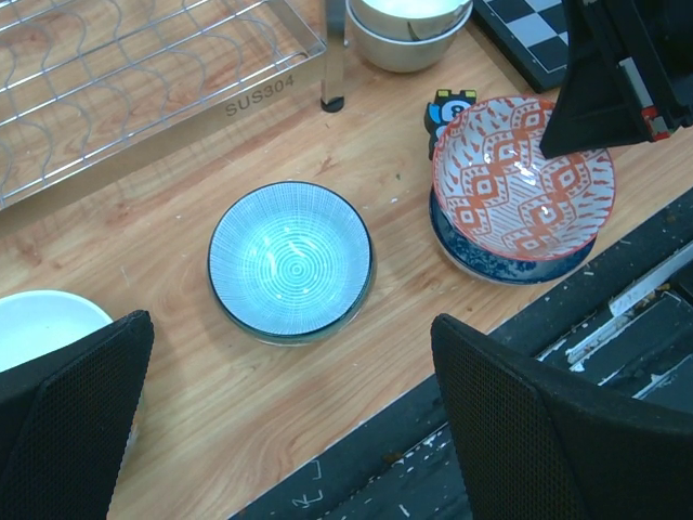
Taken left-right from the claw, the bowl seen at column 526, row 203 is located 17cm to the right.
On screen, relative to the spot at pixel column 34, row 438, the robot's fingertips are higher.
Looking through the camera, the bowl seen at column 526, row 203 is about 33cm away.
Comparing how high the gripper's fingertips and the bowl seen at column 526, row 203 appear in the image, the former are lower.
